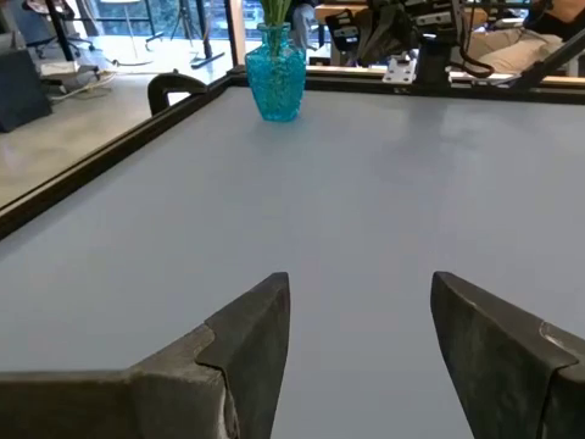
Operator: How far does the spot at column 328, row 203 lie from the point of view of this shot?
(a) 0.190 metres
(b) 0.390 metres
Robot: b
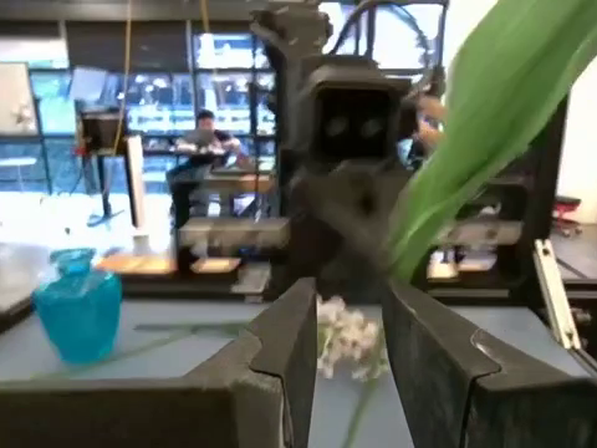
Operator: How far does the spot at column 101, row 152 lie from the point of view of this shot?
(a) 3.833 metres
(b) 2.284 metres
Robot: a
